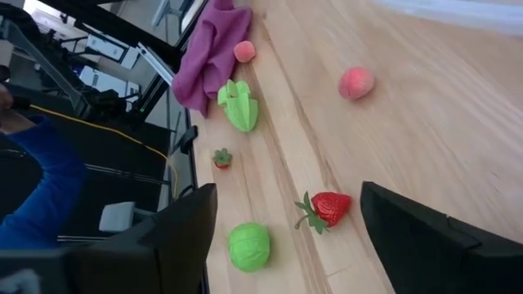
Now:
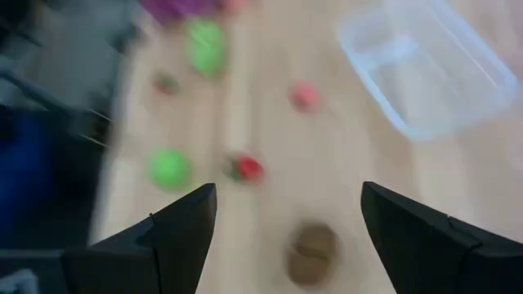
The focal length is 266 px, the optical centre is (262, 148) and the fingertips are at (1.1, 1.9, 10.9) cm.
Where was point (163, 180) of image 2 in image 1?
[241, 263]
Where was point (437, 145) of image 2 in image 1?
out of view
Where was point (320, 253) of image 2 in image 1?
out of view
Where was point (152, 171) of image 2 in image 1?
[231, 254]
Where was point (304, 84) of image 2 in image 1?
[353, 71]
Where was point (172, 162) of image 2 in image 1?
[245, 238]
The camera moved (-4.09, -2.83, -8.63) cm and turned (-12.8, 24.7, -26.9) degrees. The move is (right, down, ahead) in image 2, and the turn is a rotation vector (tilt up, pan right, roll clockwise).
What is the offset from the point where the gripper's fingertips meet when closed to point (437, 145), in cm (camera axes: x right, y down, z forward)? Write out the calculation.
Match in image 1: out of view, so can't triangulate
Depth by eye ≈ 29.4 cm
Right of the camera ≈ 19.6 cm
Down from the camera ≈ -0.3 cm
From the fingertips = (right, down, depth) - fingertips = (19.6, -0.3, 29.4) - (1.1, 1.9, 10.9) = (18.5, -2.2, 18.5) cm
Between the fingers? no
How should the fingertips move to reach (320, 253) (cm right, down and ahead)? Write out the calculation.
Match in image 1: out of view, so can't triangulate
Depth by eye ≈ 27.3 cm
Right of the camera ≈ 6.1 cm
Down from the camera ≈ 10.9 cm
From the fingertips = (right, down, depth) - fingertips = (6.1, 10.9, 27.3) - (1.1, 1.9, 10.9) = (5.0, 9.0, 16.4) cm
Between the fingers? no
